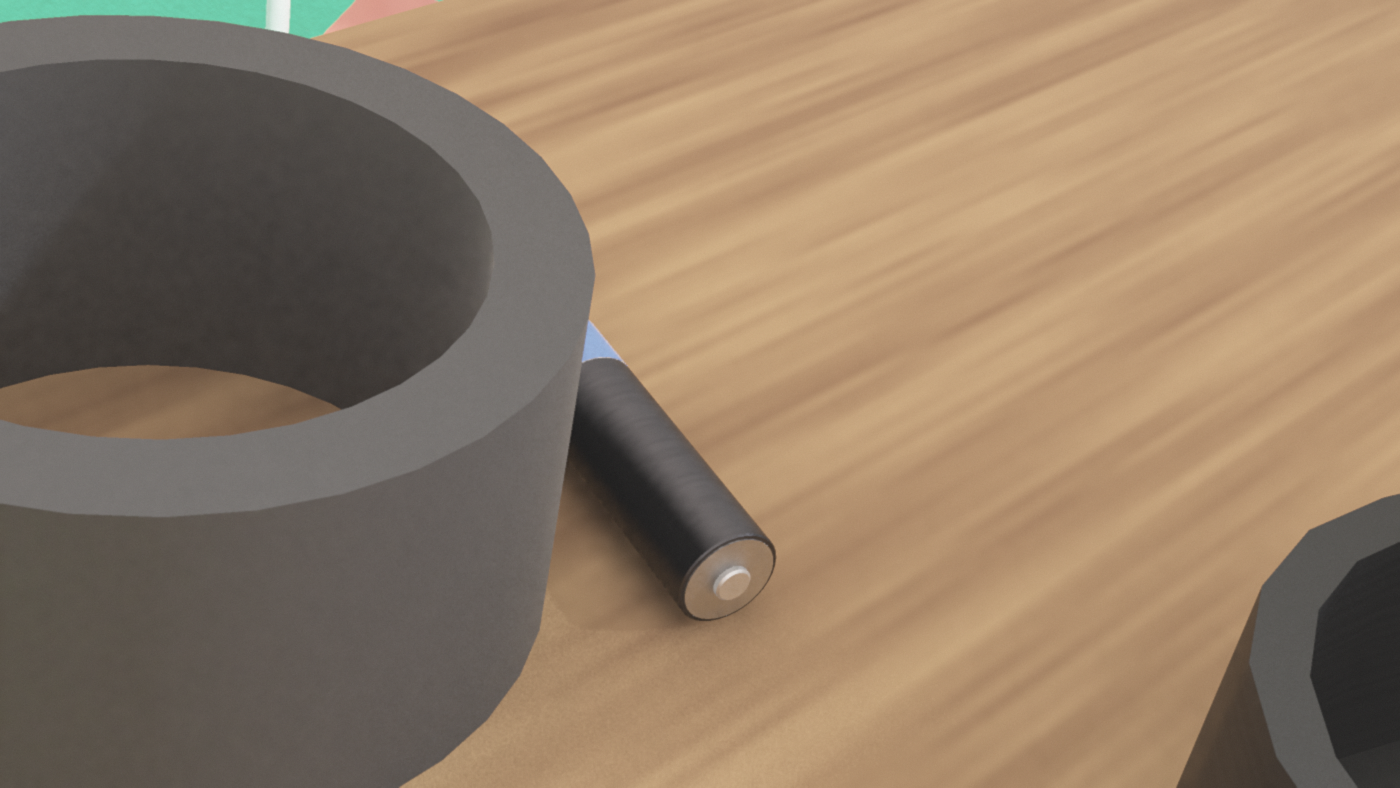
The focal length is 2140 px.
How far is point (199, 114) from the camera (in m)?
0.274
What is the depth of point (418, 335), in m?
0.278
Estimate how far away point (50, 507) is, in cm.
20.0
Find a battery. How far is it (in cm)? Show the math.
Location: (663, 491)
Endpoints: (608, 511), (690, 444)
Size in pixels = √((690 - 608)² + (511 - 444)²) = 106 px
Real size ≈ 1.4 cm
Depth = focal length × real size / size in pixels = 2140 × 1.4 / 106 = 28.3 cm
